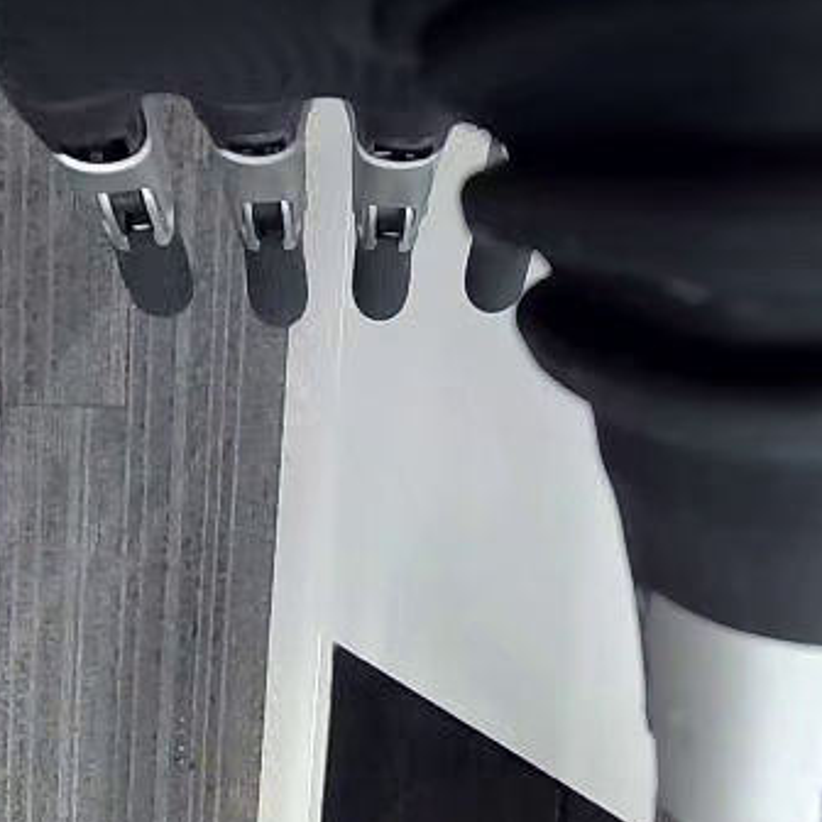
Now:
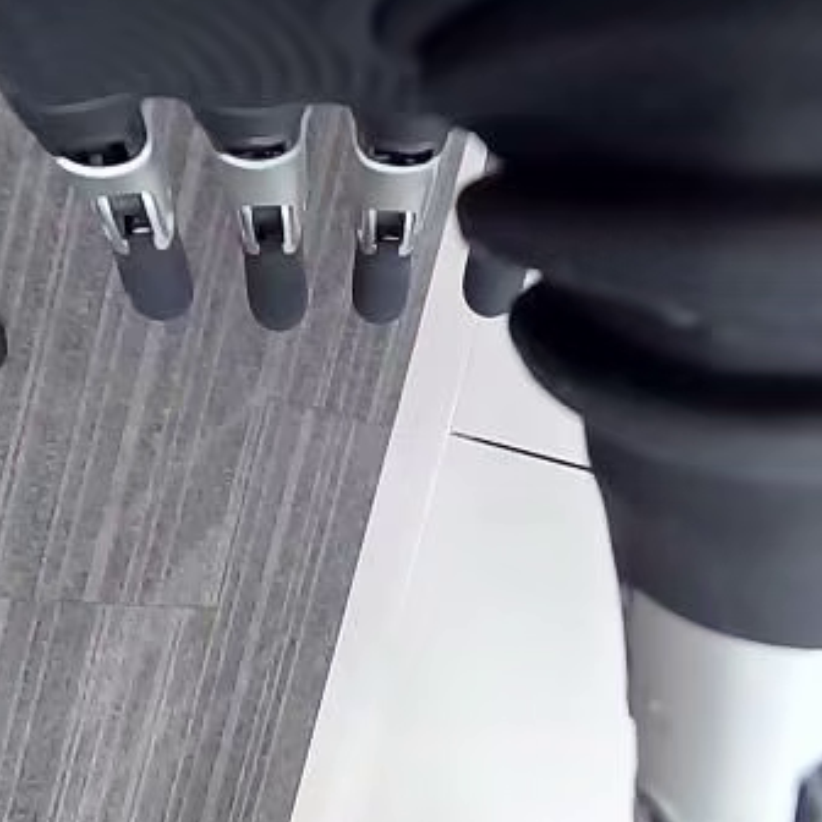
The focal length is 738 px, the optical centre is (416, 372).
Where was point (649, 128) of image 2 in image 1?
on the gripper
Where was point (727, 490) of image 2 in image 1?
on the gripper
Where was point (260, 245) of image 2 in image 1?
on the gripper
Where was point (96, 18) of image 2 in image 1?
on the gripper
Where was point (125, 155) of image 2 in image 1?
on the gripper
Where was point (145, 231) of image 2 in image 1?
on the gripper
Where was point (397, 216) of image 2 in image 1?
on the gripper
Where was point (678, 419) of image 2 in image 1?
on the gripper
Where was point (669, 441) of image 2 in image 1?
on the gripper
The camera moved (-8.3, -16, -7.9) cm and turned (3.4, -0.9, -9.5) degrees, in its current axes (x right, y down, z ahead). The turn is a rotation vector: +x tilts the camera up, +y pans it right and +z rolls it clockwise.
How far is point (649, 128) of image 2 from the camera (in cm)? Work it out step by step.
In image 1: it moves with the camera, so can't triangulate
Estimated depth ≈ 5.7 cm
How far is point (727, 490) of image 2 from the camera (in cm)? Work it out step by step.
In image 1: it moves with the camera, so can't triangulate
Estimated depth ≈ 6.2 cm
